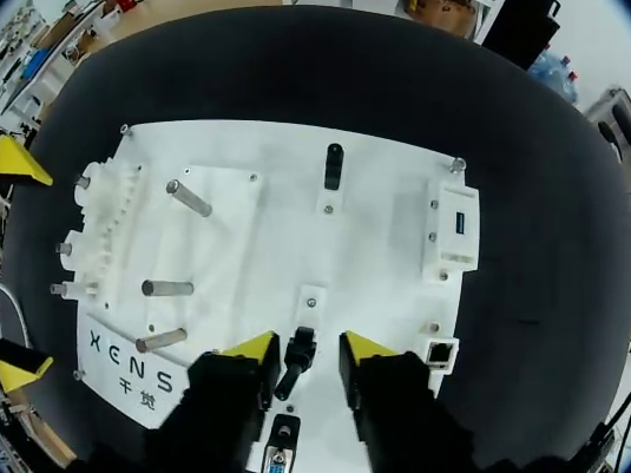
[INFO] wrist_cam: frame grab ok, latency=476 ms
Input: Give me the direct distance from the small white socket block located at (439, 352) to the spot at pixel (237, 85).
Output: That's roughly 25.0 centimeters.
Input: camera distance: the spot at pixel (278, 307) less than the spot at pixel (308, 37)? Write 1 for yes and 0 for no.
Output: 1
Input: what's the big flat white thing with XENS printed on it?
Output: It's a task board with pegs, sockets and connectors mounted on it.
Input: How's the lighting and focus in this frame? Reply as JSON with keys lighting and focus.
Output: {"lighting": "bright", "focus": "slightly soft"}
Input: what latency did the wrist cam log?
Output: The wrist cam logged a latency of 476 ms.
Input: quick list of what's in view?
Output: white task board, metal pegs, black connectors, white socket blocks, yellow-tipped gripper fingers, dark round table, plastic bottles
